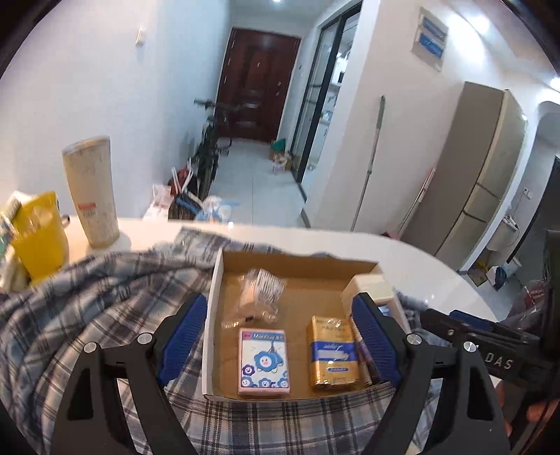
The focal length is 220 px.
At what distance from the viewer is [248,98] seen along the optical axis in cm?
321.3

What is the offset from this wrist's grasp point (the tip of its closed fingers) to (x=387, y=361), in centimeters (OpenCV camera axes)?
(4.3, 1.4, -6.4)

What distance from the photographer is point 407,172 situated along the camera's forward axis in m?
1.433

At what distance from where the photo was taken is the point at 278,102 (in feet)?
10.899

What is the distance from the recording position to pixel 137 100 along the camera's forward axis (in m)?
0.810

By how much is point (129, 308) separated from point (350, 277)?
313 mm

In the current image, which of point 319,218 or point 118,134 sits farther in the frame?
point 319,218

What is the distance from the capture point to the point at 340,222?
164.8 cm

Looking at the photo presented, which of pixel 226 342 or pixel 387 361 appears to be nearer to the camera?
pixel 387 361

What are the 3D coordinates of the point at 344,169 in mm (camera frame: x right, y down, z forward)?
(447, -458, 1382)

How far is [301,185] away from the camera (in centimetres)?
248.9

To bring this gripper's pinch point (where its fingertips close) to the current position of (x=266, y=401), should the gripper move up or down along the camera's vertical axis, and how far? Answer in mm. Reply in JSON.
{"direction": "down", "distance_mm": 105}

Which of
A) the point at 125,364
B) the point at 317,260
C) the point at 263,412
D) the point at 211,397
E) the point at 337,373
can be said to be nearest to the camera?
the point at 125,364

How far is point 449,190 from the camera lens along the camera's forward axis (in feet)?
4.227

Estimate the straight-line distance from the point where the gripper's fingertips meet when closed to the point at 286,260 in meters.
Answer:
0.161

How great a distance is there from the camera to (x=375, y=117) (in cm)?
116.4

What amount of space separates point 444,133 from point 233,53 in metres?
3.414

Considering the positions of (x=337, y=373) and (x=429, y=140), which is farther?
(x=429, y=140)

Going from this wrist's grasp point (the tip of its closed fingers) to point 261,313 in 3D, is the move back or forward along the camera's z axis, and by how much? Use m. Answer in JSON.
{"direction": "forward", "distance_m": 0.082}

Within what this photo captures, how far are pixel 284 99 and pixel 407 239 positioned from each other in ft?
10.226

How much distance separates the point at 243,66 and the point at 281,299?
3.973 m

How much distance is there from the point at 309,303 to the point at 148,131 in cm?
140.7

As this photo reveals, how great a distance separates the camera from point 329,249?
0.405 metres

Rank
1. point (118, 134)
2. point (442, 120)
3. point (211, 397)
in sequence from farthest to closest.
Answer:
1. point (442, 120)
2. point (118, 134)
3. point (211, 397)

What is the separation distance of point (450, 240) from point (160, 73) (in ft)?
7.852

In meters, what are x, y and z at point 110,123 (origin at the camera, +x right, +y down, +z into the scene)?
(-0.765, -0.510, 0.645)

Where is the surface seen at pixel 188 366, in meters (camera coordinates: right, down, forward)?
(-0.096, 0.137, 0.181)
